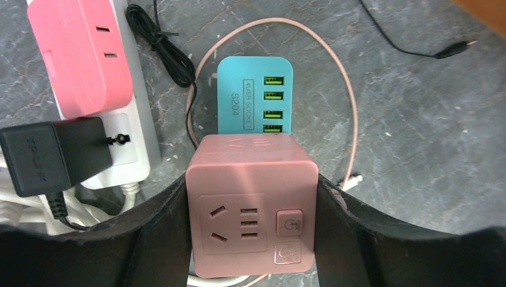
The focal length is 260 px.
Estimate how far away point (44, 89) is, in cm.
18.8
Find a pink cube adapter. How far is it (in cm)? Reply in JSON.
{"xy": [250, 203], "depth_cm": 11.6}
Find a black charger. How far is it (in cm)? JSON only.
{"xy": [54, 155], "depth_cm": 12.3}
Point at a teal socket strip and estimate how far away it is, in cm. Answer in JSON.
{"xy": [255, 95], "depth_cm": 16.6}
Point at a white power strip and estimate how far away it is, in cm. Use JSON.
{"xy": [134, 128], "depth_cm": 17.3}
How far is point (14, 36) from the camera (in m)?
0.18
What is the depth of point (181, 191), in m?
0.11
